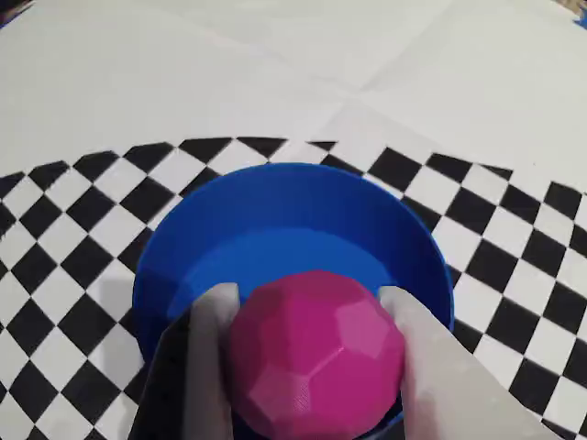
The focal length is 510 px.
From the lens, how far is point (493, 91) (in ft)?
0.882

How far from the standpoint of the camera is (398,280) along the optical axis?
196mm

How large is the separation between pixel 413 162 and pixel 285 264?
7.9 cm

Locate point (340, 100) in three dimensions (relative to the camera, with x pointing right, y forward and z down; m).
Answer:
(0.005, 0.253, -0.060)

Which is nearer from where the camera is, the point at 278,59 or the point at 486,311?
the point at 486,311

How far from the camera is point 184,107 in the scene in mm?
243

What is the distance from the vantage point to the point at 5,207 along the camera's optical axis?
0.200m

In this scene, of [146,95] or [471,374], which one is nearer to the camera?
[471,374]

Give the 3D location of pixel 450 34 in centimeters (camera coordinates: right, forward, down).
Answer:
(7.8, 29.8, -11.8)

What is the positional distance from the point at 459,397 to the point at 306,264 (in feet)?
0.419

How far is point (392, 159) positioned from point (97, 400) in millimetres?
168

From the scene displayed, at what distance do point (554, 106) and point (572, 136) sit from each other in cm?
2.4

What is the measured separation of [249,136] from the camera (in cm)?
23.4

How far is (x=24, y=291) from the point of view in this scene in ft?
0.579

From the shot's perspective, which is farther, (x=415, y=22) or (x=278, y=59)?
(x=415, y=22)

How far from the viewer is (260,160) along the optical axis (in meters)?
0.225

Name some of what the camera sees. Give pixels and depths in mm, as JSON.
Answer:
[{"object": "pink ball", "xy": [317, 353], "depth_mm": 80}, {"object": "round box", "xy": [293, 207], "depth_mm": 198}]

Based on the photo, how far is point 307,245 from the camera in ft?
0.671
